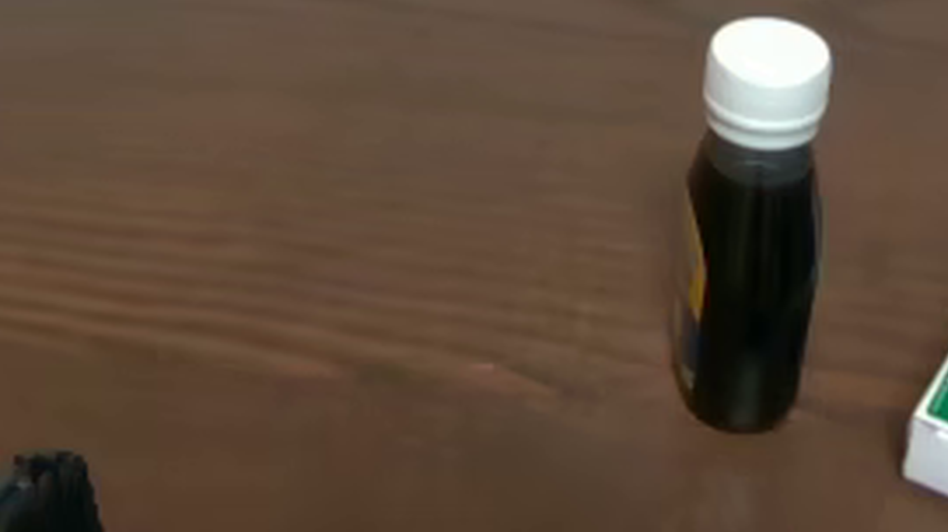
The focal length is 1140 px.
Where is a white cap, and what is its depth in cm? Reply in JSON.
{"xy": [764, 57], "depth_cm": 26.7}
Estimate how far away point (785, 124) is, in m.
0.27
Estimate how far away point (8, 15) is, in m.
0.51
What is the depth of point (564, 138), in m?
0.43
